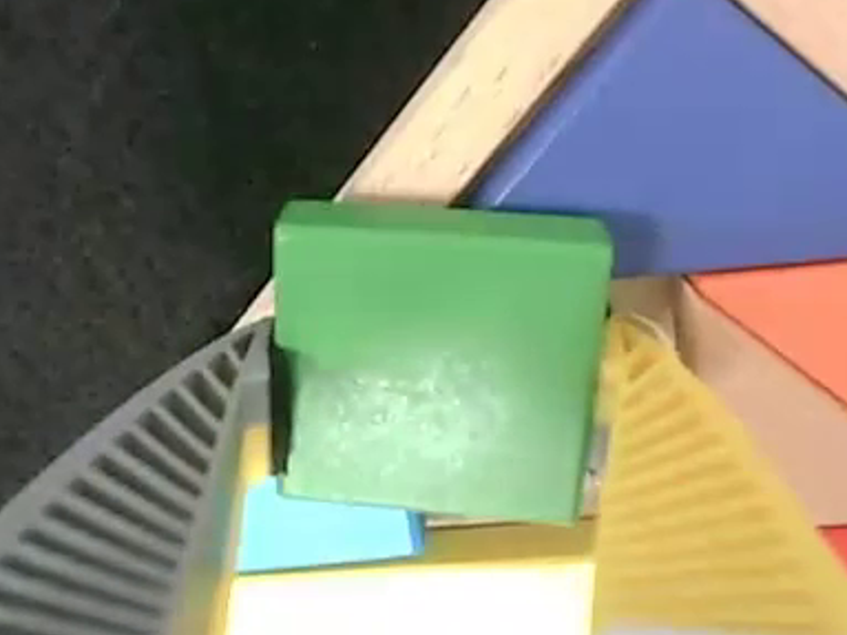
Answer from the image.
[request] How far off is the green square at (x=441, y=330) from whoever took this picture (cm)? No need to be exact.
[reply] 11 cm, roughly.
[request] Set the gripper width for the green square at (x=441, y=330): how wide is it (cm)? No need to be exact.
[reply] Probably around 4 cm.
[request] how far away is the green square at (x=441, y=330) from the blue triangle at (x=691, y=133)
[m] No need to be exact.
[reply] Somewhere around 0.03 m.
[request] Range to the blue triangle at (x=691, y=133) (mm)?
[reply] Roughly 109 mm.
